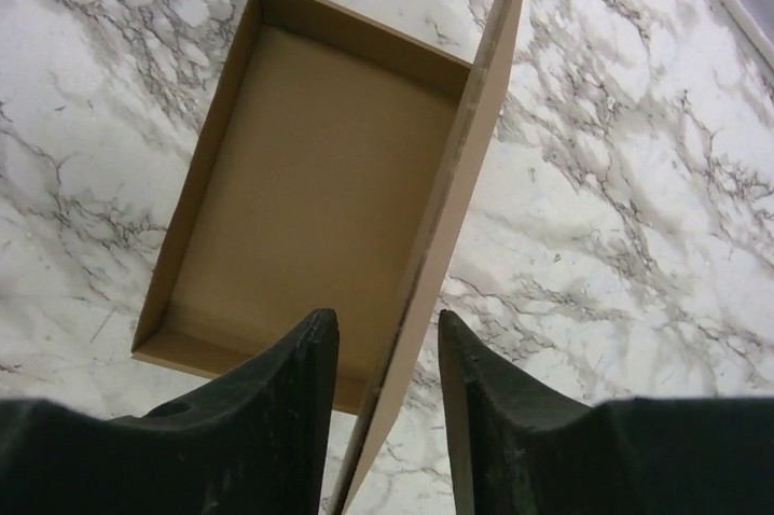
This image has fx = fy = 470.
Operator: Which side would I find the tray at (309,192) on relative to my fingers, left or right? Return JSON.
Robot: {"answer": "left"}
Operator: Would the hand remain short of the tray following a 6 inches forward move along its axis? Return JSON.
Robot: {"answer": true}
